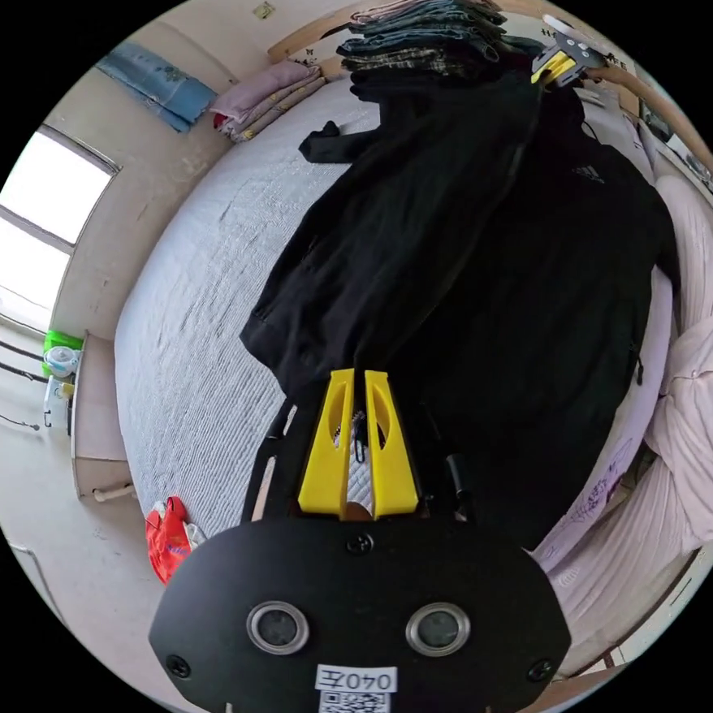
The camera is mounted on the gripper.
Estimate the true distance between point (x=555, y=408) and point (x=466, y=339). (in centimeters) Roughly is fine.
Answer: Approximately 13 centimeters.
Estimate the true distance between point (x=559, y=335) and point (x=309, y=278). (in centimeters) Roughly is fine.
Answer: Approximately 35 centimeters.
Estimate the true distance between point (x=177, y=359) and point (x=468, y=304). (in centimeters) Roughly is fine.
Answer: Approximately 74 centimeters.
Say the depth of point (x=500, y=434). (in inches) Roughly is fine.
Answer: Approximately 8 inches.
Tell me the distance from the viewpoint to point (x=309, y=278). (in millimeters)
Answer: Around 353 millimeters.
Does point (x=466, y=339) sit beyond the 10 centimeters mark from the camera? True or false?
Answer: True.
